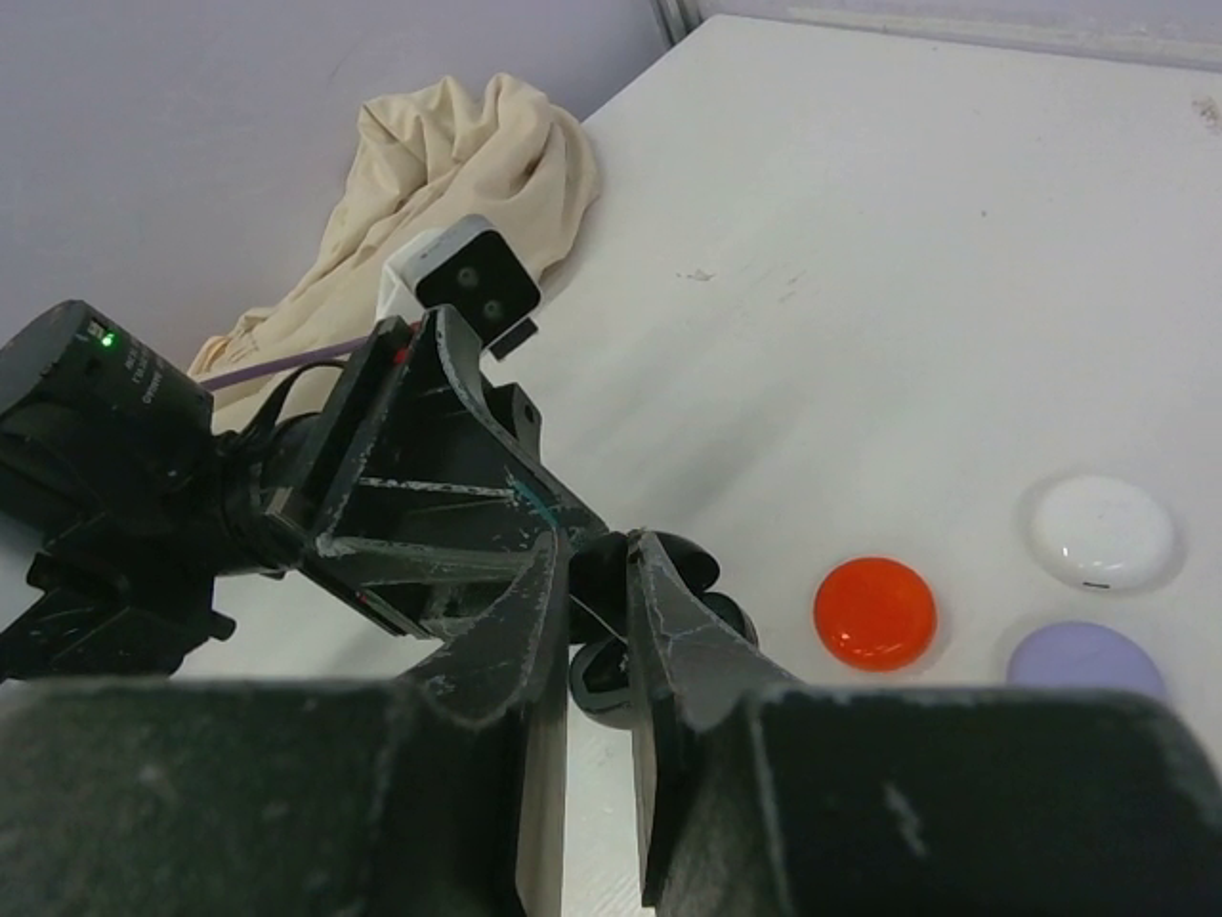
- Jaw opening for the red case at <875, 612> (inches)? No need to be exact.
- 2 in
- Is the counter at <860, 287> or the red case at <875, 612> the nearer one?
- The red case
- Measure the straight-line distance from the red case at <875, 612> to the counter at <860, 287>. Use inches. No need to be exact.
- 8 in
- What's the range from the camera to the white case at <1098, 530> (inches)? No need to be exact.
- 11 in
